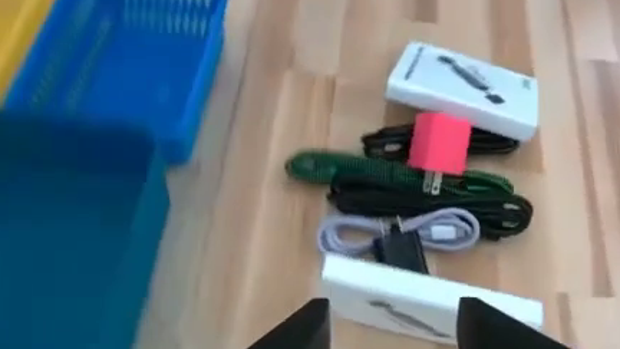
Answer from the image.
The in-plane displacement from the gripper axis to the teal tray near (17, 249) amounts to 23 cm to the left and 6 cm down.
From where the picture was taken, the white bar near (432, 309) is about 24 cm away.
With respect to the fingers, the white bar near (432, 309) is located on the right.
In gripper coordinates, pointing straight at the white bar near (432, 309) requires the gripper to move down.
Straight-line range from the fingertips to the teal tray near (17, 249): 31 cm.
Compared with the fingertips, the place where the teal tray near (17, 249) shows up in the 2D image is higher.
